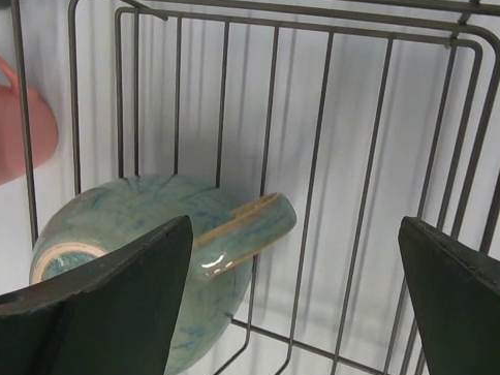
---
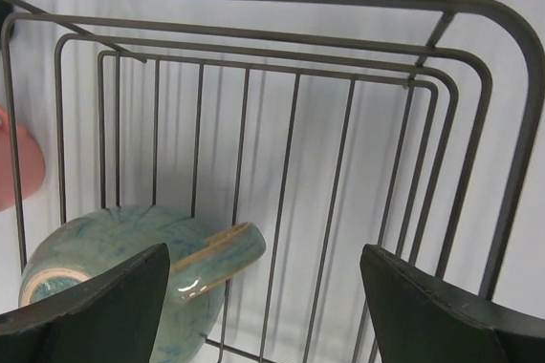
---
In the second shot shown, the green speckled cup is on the left.
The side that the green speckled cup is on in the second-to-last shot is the left.
